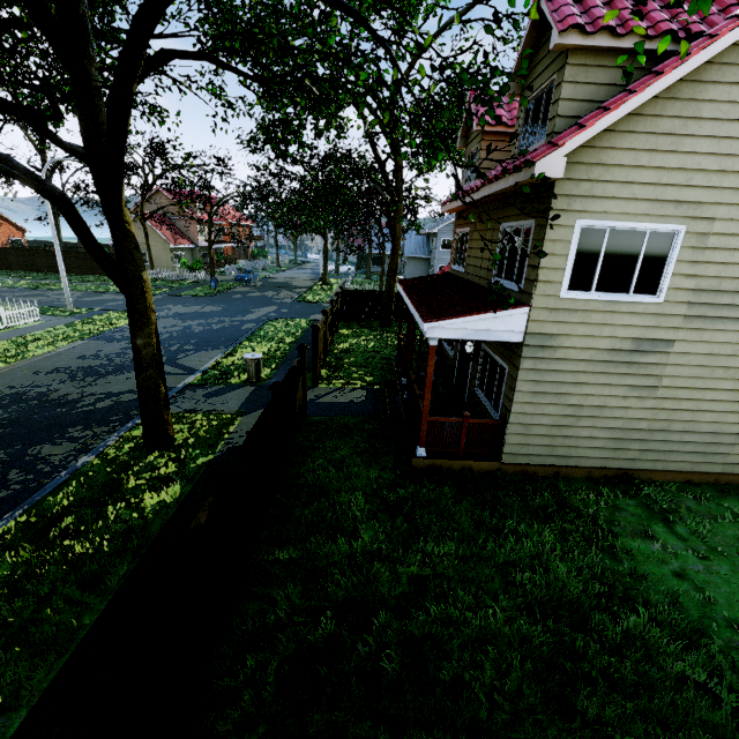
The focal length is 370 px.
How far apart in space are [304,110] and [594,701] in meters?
11.5

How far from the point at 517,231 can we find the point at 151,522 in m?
9.38

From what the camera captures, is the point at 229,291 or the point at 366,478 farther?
the point at 229,291

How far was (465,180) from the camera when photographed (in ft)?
42.1

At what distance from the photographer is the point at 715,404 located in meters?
7.84

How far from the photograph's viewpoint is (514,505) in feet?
24.3

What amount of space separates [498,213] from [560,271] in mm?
3129

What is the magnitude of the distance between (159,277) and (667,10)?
41.8m

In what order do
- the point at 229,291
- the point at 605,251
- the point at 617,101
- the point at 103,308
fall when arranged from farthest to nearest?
1. the point at 229,291
2. the point at 103,308
3. the point at 605,251
4. the point at 617,101

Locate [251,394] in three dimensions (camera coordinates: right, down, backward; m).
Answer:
(-3.95, 0.83, -12.34)

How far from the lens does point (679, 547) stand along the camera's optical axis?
6.57 m

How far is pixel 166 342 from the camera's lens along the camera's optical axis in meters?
17.9

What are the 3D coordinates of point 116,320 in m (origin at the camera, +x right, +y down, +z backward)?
(-14.49, -2.81, -21.12)

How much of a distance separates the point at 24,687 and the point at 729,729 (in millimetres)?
7837

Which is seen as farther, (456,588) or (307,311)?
(307,311)

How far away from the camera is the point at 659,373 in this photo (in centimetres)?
761

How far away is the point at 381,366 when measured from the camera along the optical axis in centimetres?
1538

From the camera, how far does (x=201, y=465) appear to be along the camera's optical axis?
8.44 metres

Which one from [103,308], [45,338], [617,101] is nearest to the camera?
[617,101]

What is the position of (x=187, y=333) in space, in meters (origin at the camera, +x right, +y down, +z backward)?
(-9.70, -1.94, -19.70)

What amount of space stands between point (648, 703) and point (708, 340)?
257 inches

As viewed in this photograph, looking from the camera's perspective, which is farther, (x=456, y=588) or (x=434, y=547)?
(x=434, y=547)

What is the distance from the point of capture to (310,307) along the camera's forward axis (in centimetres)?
2856
